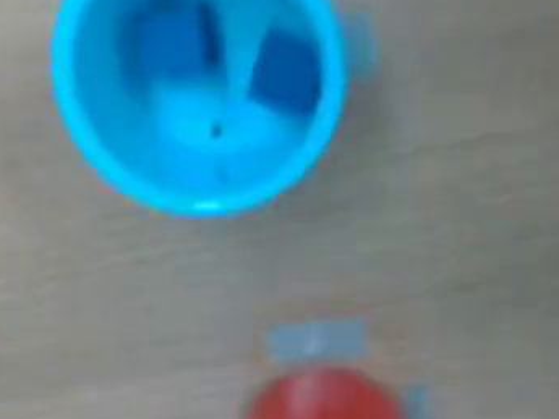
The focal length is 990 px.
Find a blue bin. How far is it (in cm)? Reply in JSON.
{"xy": [188, 143], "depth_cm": 41.4}
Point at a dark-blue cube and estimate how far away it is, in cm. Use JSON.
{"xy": [285, 78], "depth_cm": 38.2}
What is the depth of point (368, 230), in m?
0.433
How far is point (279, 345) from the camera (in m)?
0.453
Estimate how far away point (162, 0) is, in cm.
39.3
